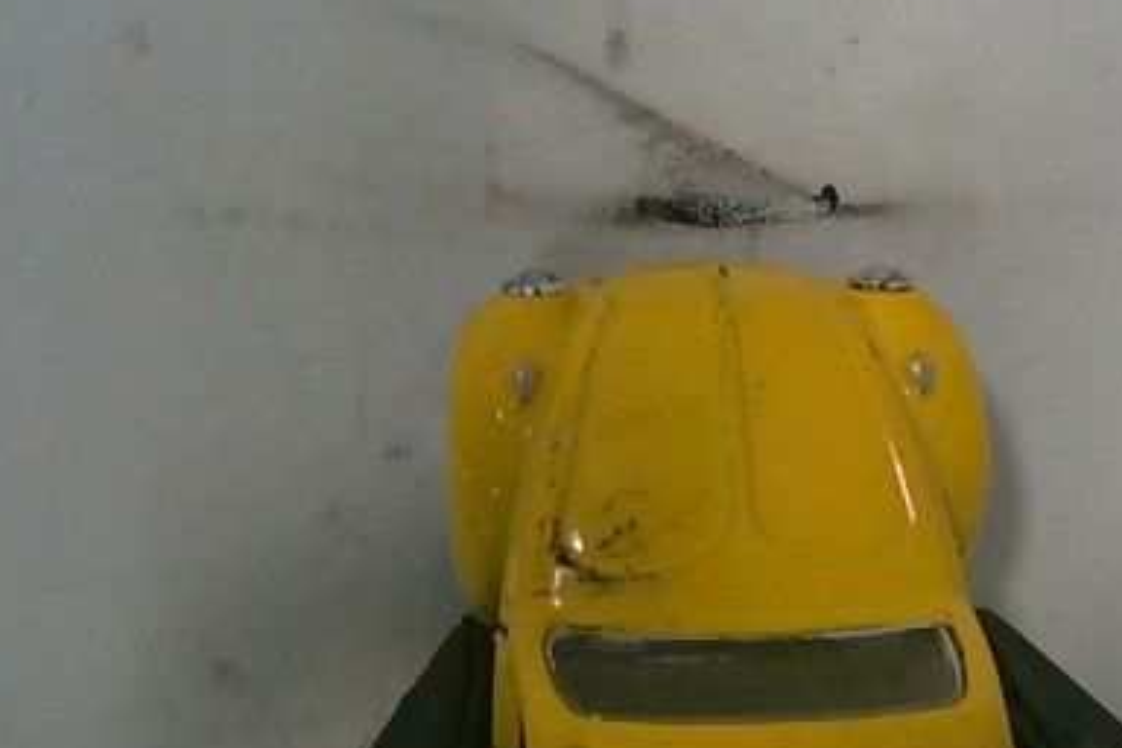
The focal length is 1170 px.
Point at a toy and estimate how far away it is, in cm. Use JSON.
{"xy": [731, 667], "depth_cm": 8.1}
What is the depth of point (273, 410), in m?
0.11
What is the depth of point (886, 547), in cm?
8.7
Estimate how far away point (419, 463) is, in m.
0.11
